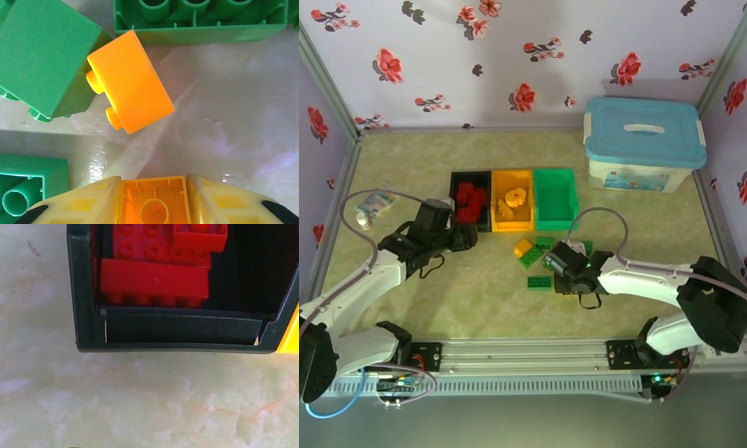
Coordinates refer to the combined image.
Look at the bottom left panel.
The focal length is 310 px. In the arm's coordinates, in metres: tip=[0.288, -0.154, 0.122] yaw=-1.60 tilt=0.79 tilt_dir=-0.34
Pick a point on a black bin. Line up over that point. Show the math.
Black bin: pixel (181, 328)
Going straight down, the gripper lands at: (149, 431)
Gap right in the picture ≈ 0.009 m
Gap up in the picture ≈ 0.058 m
Picture right, in the arm's axes = (cos(yaw), sin(yaw)) = (cos(-1.60), sin(-1.60)) = (-0.029, -1.000)
Picture up, in the arm's axes = (-sin(yaw), cos(yaw)) = (1.000, -0.029)
Move = gap right × picture right + gap up × picture up = 0.009 × (-0.029, -1.000) + 0.058 × (1.000, -0.029) = (0.058, -0.011) m
Target = tip + move = (0.288, -0.154) + (0.058, -0.011) = (0.346, -0.165) m
Length of the move = √(0.058² + (-0.011)²) = 0.059 m
Lined up before moving (within 0.02 m)? 0.059 ≥ 0.02, so no
